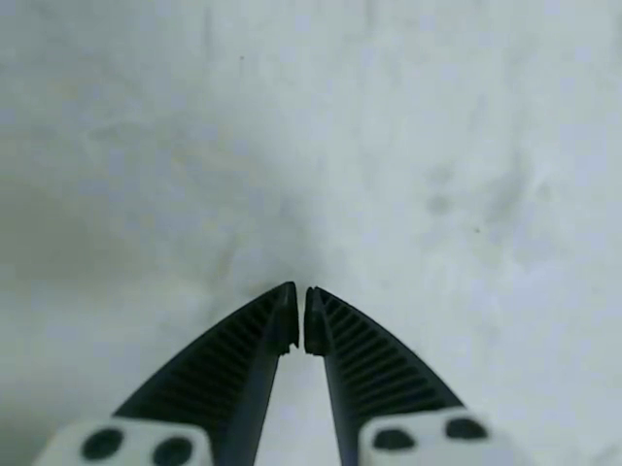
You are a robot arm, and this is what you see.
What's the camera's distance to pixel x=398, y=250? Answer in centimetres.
Around 12.1cm.
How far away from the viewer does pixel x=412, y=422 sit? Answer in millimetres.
Roughly 75mm.
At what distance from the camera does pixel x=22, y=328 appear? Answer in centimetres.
Around 12.7cm.
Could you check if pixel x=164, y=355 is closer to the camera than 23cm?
Yes
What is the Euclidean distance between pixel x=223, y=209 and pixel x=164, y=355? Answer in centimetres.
approx 5.0cm
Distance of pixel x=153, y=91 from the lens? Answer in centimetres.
It's roughly 10.7cm from the lens.
